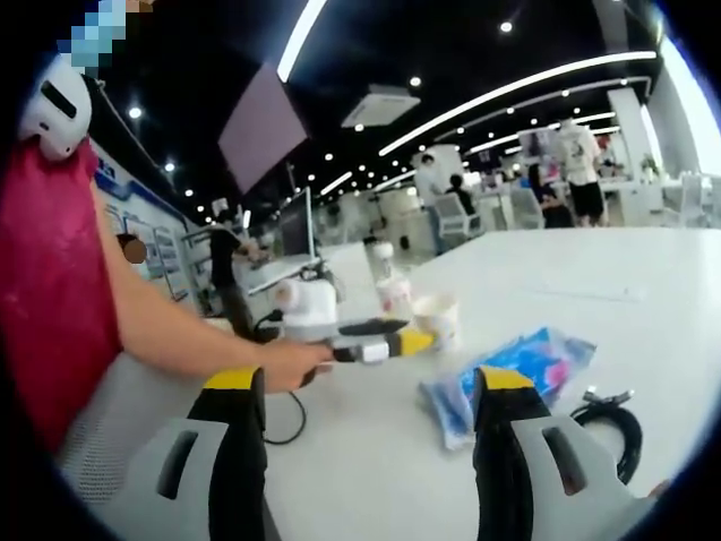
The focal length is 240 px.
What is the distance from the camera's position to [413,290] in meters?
0.662

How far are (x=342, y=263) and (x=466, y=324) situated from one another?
70.74 inches

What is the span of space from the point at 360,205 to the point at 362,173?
2.421ft

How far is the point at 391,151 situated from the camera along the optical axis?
495.2 cm

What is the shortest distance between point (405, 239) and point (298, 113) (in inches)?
190.34

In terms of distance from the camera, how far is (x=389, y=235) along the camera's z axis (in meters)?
5.288

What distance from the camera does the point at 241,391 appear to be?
8.4 cm

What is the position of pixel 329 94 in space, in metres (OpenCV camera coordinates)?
(-0.430, -2.384, 2.609)

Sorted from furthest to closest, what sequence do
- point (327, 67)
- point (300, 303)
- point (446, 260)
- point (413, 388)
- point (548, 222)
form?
point (327, 67) > point (548, 222) > point (446, 260) > point (413, 388) > point (300, 303)

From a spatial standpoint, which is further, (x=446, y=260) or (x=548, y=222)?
(x=548, y=222)

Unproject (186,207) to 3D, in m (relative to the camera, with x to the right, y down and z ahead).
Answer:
(-3.861, -1.361, 4.160)

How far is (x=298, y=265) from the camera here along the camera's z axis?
776 millimetres

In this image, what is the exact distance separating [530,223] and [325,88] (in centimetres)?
299.2

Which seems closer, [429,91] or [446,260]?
[446,260]

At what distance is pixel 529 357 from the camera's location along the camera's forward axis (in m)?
0.208

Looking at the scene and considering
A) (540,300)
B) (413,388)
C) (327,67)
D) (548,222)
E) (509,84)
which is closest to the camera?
(413,388)

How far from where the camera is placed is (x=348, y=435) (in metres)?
0.237

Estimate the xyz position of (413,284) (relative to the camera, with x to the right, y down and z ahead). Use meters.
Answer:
(0.160, 0.043, 0.711)

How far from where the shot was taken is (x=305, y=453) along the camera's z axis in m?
0.217

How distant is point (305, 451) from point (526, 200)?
2.722 m

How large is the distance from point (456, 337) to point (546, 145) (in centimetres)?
321.2

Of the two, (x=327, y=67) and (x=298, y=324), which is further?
(x=327, y=67)

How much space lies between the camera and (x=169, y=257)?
2.999 meters
